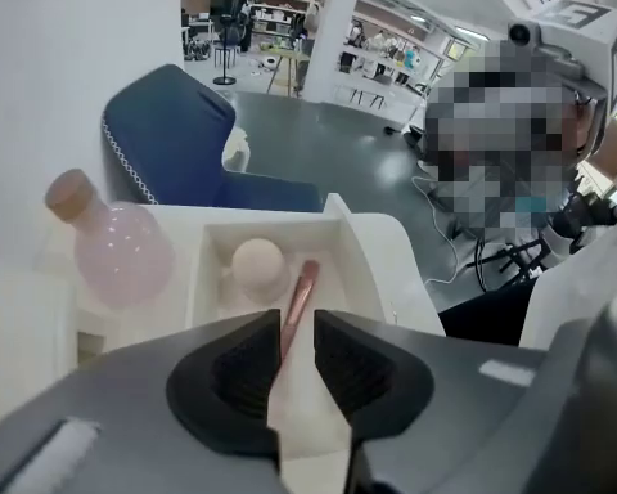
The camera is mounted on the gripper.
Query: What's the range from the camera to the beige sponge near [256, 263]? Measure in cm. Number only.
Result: 11.8
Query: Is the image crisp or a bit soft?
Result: A bit soft.
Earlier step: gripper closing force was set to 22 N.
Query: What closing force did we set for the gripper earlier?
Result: The closing force was set to 22 N.
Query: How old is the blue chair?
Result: Can't tell from a photo.
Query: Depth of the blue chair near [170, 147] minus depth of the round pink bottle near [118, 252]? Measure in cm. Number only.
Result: 18.0
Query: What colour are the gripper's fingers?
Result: Black.
